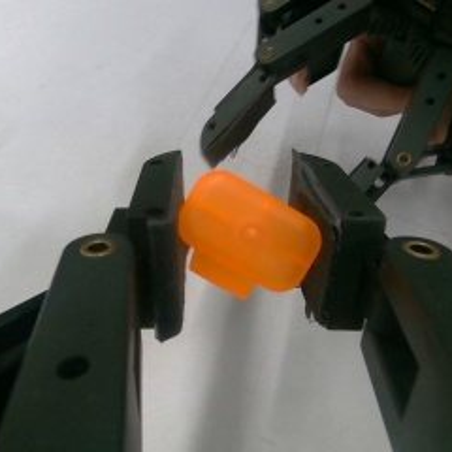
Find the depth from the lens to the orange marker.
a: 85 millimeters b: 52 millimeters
a: 85 millimeters
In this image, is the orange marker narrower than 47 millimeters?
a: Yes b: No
a: Yes
